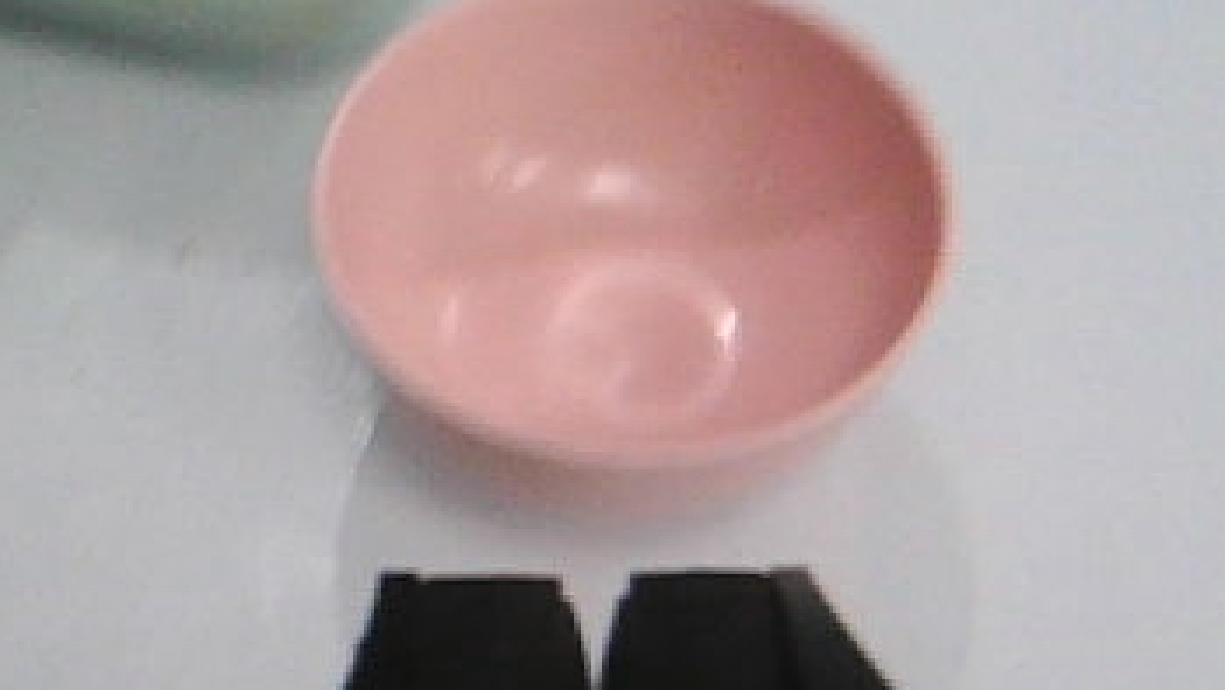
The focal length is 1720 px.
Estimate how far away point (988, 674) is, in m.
0.359
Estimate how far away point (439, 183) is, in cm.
39.6
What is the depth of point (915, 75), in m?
0.475
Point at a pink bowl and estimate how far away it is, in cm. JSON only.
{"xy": [631, 208], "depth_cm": 42.0}
